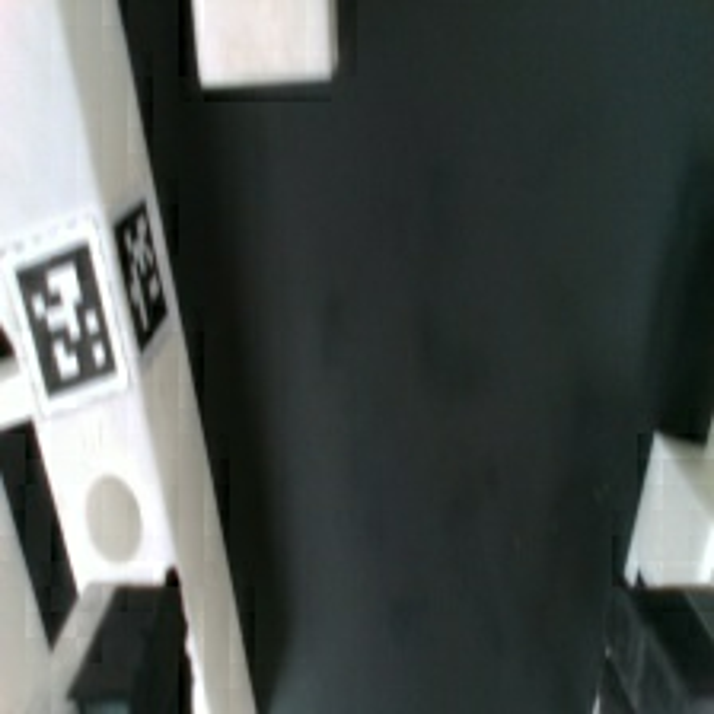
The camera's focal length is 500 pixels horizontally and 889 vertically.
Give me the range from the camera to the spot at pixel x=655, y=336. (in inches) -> 6.4
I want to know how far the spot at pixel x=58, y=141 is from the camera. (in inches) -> 4.8
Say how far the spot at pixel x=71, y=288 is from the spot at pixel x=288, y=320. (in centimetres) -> 6.1
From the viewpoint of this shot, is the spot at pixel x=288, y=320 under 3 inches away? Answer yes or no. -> no
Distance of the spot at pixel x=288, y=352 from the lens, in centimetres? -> 16.5
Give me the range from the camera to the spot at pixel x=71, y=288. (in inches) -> 5.1
